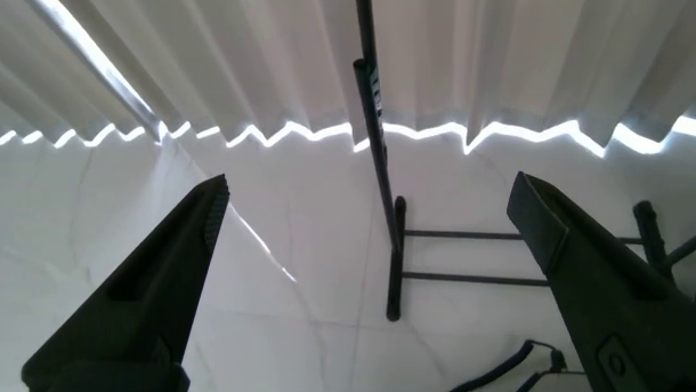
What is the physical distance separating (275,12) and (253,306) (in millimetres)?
870

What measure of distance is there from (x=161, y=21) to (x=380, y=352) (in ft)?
3.800

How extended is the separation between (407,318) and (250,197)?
68.9cm

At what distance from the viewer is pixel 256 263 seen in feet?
3.968

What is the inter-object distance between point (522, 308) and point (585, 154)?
0.570 metres

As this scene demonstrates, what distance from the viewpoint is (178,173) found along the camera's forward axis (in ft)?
4.783

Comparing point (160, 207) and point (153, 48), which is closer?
point (153, 48)

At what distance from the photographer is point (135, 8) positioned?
1.073m

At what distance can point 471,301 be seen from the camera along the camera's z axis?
3.480 feet

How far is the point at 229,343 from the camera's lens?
1.087m

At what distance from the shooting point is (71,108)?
152.2 cm

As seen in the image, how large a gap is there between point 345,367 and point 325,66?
0.893m

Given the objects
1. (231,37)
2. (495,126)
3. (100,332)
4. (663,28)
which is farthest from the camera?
(495,126)

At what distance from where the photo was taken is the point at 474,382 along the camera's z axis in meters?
0.953

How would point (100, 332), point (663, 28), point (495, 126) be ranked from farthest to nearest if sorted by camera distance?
point (495, 126) → point (663, 28) → point (100, 332)

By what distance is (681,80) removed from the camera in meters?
1.035

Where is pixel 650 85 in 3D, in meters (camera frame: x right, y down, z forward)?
(0.866, -0.317, 1.080)

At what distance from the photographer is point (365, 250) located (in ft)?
3.873

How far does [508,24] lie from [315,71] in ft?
1.885

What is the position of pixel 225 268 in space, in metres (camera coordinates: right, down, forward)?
(-0.406, 0.238, 1.218)

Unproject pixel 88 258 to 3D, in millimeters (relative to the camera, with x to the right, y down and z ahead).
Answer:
(-943, 228, 1319)
